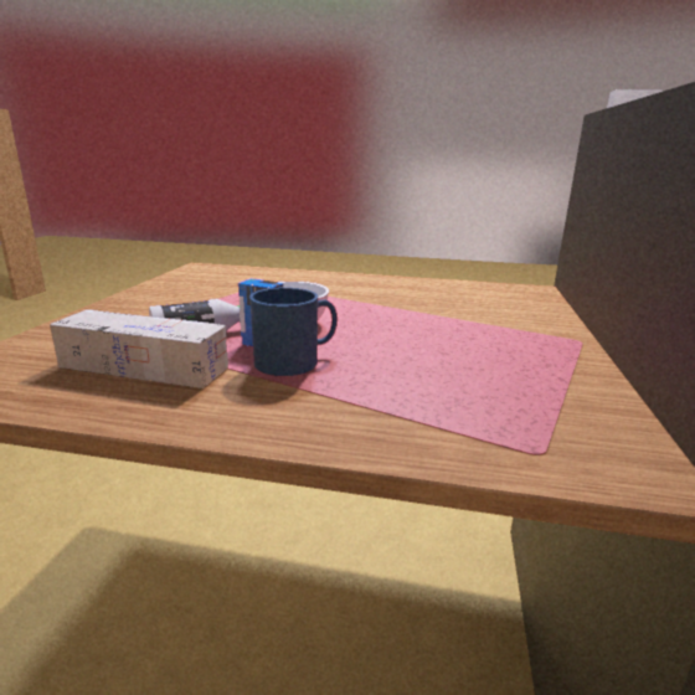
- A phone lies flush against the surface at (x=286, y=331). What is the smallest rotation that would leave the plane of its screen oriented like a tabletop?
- 90 degrees
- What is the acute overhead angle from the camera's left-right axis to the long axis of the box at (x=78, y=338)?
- 15 degrees
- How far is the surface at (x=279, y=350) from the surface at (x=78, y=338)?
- 26 centimetres
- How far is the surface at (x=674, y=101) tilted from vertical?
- 0 degrees
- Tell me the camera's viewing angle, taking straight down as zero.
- 69 degrees
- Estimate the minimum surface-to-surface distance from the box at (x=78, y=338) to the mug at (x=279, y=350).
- 3 centimetres
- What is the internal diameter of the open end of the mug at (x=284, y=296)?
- 8 centimetres
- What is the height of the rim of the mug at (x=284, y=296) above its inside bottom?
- 9 centimetres
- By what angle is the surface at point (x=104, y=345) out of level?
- 90 degrees
